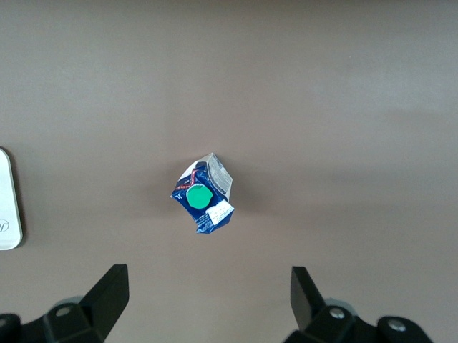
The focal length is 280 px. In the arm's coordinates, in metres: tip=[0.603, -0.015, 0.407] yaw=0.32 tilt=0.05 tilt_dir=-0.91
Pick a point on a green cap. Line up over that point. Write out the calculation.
Green cap: at (199, 196)
Spot straight below the gripper: (218, 189)
Error right in the image: about -0.027 m
Error up in the image: about -0.007 m
Image right, in the arm's axes = (cos(yaw), sin(yaw)) = (cos(0.32), sin(0.32)) = (0.949, 0.315)
Image up, in the arm's axes = (-sin(yaw), cos(yaw)) = (-0.315, 0.949)
Move = error right * image right + error up * image up = -0.027 * (0.949, 0.315) + (-0.007) * (-0.315, 0.949) = (-0.023, -0.015) m
New position = tip + move = (0.603, -0.015) + (-0.023, -0.015) = (0.580, -0.030) m
Distance to move = sqrt((-0.023)^2 + (-0.015)^2) = 0.027 m
Lined up before moving (within 0.02 m)? 0.027 >= 0.02, so no
